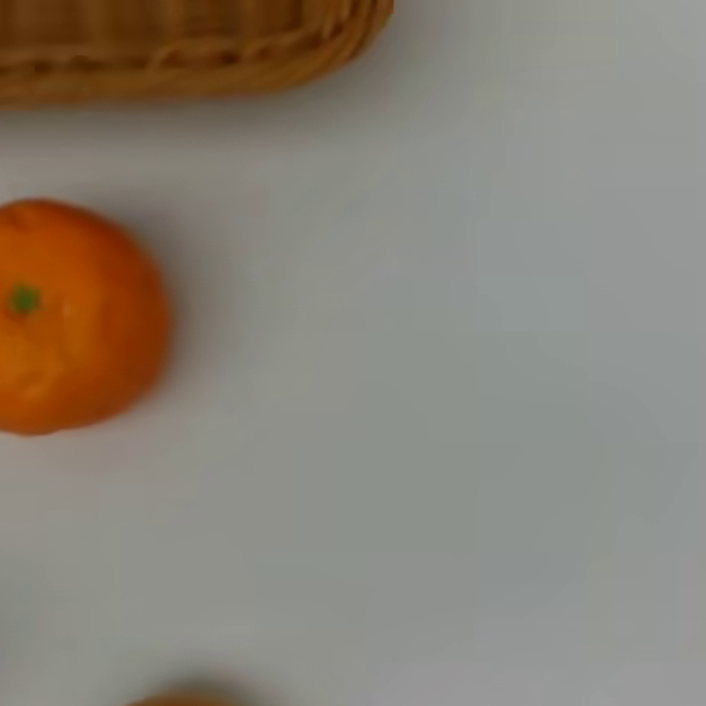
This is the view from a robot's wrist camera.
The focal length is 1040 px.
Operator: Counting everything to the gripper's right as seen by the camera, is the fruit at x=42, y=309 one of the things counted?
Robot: no
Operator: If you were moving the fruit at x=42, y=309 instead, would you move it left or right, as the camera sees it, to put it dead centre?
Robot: right
